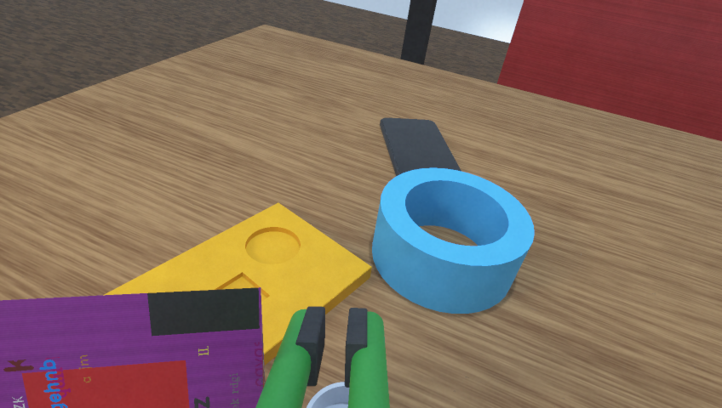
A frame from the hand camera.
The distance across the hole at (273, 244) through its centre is 4 cm.
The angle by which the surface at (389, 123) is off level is 0 deg.
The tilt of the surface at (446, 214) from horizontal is 90 deg.
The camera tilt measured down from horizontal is 37 deg.
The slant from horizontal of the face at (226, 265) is 0 deg.
